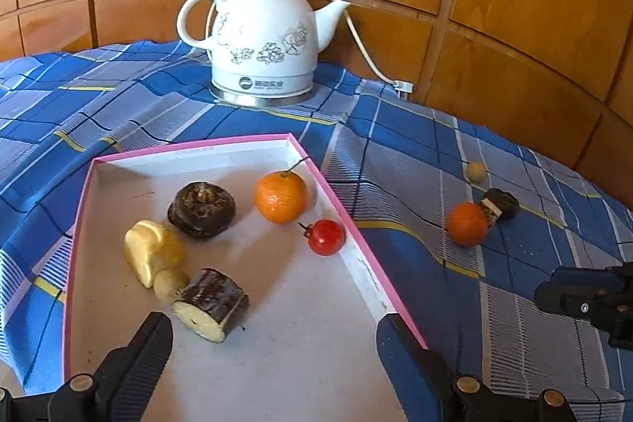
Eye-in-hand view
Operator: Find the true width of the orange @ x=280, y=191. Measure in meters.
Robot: The orange @ x=280, y=191: about 0.039 m.
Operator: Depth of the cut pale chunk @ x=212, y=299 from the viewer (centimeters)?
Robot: Its depth is about 16.5 cm.
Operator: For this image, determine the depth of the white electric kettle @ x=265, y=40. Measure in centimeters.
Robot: It's roughly 35.2 cm from the lens.
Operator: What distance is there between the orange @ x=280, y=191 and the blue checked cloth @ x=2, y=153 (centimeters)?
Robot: The distance is about 37.9 cm.
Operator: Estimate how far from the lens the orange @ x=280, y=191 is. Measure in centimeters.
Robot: It's about 23.8 cm away.
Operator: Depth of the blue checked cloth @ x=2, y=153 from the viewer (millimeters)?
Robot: I'd estimate 315 mm.
